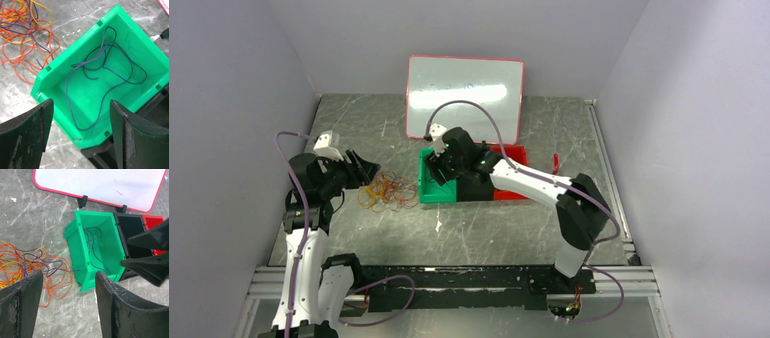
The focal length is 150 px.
Prompt: As seen in the photo, which lies farther from the camera: point (138, 226) or point (70, 238)?
Response: Point (138, 226).

Prompt: As seen in the photo, which lies farther from the camera: point (55, 276) or point (64, 221)?
Response: Point (64, 221).

Prompt: As seen in the photo, which lies farther from the camera: point (111, 292) or point (149, 219)?
Response: Point (149, 219).

Prompt: Tell me how far it is between point (70, 238) and point (126, 218).
Response: ~0.179 meters.

Prompt: Give me the depth of point (126, 218).
Response: ~0.446 meters.

